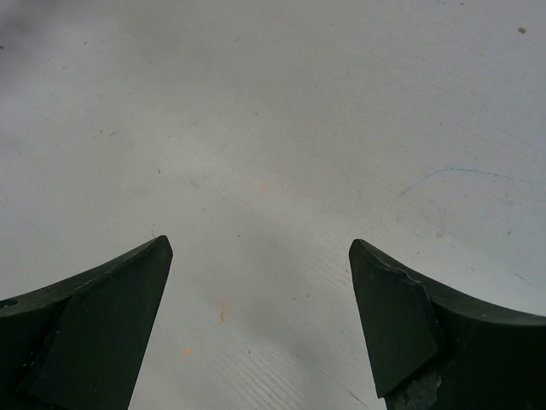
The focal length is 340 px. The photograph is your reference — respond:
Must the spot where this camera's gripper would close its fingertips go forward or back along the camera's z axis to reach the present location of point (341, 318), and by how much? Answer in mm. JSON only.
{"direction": "forward", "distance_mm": 88}

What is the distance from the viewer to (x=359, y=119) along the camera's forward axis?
0.281 meters

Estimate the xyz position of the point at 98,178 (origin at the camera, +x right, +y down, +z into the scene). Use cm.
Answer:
(-16.0, -2.9, 30.3)

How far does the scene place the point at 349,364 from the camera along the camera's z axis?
0.228 meters

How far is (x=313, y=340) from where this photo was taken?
0.773 ft

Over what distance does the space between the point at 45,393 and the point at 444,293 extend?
0.322 ft

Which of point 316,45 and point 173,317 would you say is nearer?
point 173,317

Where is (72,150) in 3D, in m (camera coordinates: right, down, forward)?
(-0.192, -0.057, 0.317)

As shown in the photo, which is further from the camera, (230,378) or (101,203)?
(101,203)

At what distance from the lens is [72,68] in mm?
349

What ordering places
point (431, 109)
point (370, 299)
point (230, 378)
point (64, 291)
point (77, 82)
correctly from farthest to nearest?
1. point (77, 82)
2. point (431, 109)
3. point (230, 378)
4. point (370, 299)
5. point (64, 291)

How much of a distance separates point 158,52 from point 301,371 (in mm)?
322

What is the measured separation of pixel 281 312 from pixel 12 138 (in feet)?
1.047

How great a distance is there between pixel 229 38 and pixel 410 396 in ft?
1.099

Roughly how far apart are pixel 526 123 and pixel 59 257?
1.308ft

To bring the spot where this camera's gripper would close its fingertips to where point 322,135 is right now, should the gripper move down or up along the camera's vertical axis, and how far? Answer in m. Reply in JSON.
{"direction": "up", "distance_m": 0.080}

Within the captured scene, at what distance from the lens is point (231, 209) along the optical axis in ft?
0.901

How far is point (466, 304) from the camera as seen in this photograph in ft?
0.258

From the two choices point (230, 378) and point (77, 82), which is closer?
point (230, 378)

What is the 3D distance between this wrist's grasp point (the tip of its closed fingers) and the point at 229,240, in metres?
0.121

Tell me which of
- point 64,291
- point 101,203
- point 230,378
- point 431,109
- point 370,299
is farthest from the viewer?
point 101,203

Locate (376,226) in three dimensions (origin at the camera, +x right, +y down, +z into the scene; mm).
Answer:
(78, 12, 253)

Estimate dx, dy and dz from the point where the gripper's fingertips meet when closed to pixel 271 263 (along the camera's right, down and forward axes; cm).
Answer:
(0.5, 2.4, 10.7)

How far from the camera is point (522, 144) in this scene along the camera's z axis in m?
0.254

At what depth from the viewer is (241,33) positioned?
32.8 centimetres

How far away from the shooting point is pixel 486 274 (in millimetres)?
231

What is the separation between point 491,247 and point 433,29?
0.198 m
